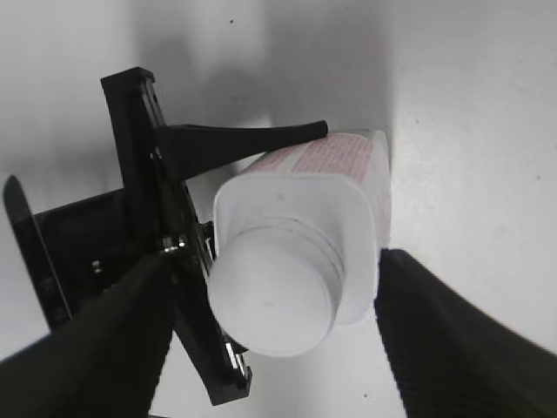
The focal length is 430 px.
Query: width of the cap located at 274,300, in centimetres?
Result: 3.6 centimetres
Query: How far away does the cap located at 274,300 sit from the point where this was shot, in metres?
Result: 0.114 metres
